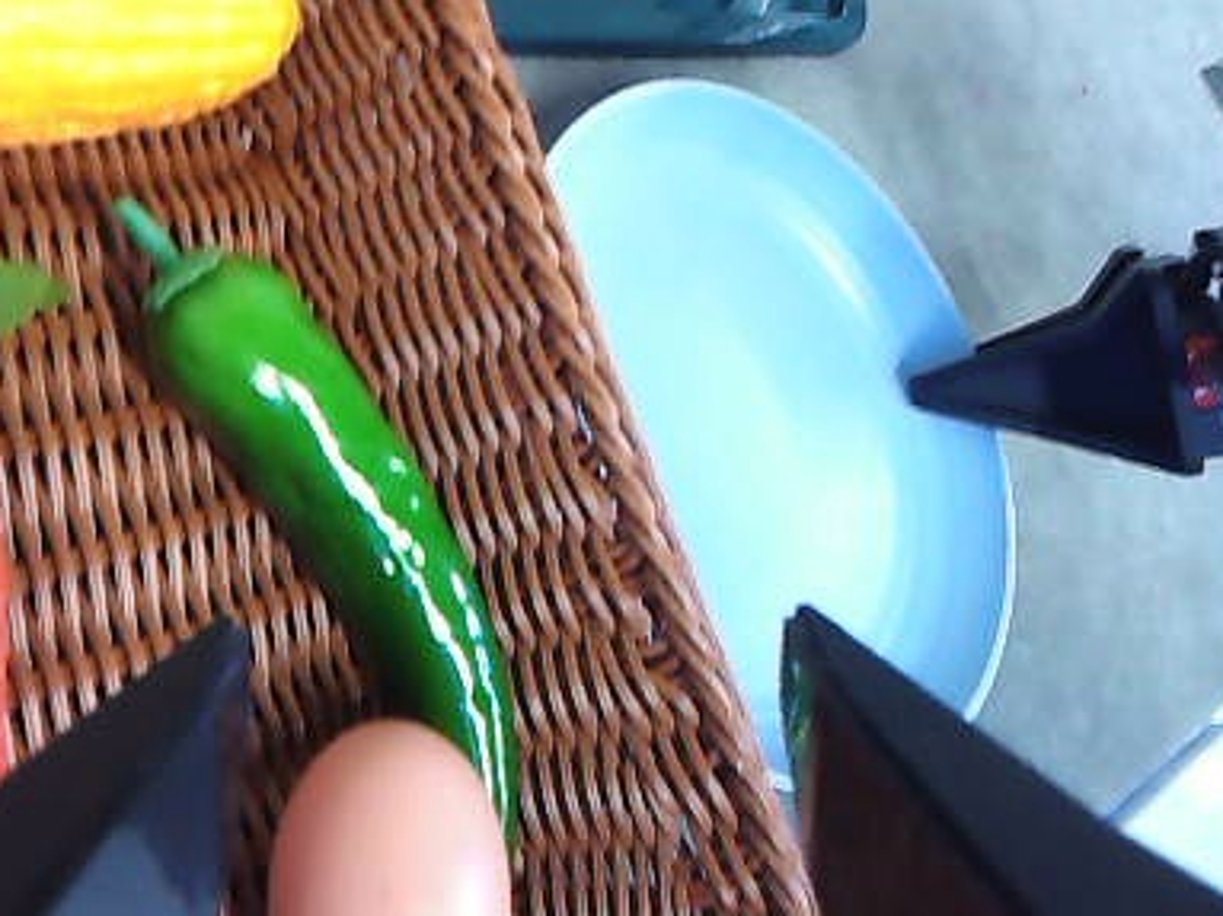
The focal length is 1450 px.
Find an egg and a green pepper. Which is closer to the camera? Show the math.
Egg: at (391, 860), depth ≈ 25.1 cm
Green pepper: at (244, 352), depth ≈ 27.9 cm
Compare the depths: 25.1 < 27.9
Answer: egg
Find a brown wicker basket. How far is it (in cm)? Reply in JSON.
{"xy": [384, 173], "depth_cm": 32.5}
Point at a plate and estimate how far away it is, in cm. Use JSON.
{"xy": [767, 295], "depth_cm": 45.8}
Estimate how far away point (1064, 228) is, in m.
0.605
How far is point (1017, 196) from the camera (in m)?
0.586
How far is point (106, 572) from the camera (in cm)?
28.0
